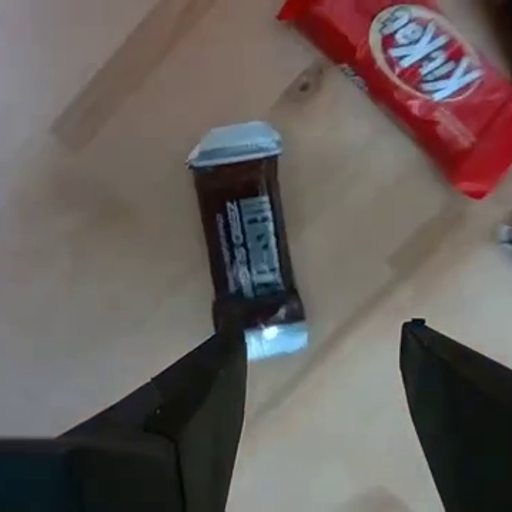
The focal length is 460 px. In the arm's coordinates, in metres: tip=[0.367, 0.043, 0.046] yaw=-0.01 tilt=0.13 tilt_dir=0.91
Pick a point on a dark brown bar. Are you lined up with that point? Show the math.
Dark brown bar: pixel (248, 257)
Where the gripper would land: (301, 277)
Error right in the picture ≈ -0.018 m
Error up in the picture ≈ 0.009 m
Picture right, in the arm's axes = (cos(yaw), sin(yaw)) = (cos(-0.01), sin(-0.01)) = (1.000, -0.010)
Picture up, in the arm's axes = (-sin(yaw), cos(yaw)) = (0.010, 1.000)
Move = error right · picture right + error up · picture up = -0.018 · (1.000, -0.010) + 0.009 · (0.010, 1.000) = (-0.018, 0.009) m
Goal = tip + move = (0.367, 0.043) + (-0.018, 0.009) = (0.349, 0.052) m
Length of the move = √((-0.018)² + 0.009²) = 0.02012 m
Lined up (within 0.02 m)? 0.02012 ≥ 0.02, so no
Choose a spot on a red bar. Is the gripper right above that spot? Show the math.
Red bar: pixel (437, 79)
Where the gripper would land: (301, 277)
Error right in the picture ≈ 0.038 m
Error up in the picture ≈ 0.064 m
Picture right, in the arm's axes = (cos(yaw), sin(yaw)) = (cos(-0.01), sin(-0.01)) = (1.000, -0.010)
Picture up, in the arm's axes = (-sin(yaw), cos(yaw)) = (0.010, 1.000)
Move = error right · picture right + error up · picture up = 0.038 · (1.000, -0.010) + 0.064 · (0.010, 1.000) = (0.039, 0.064) m
Goal = tip + move = (0.367, 0.043) + (0.039, 0.064) = (0.406, 0.107) m
Length of the move = √(0.039² + 0.064²) = 0.075 m
Lined up (within 0.02 m)? 0.075 ≥ 0.02, so no
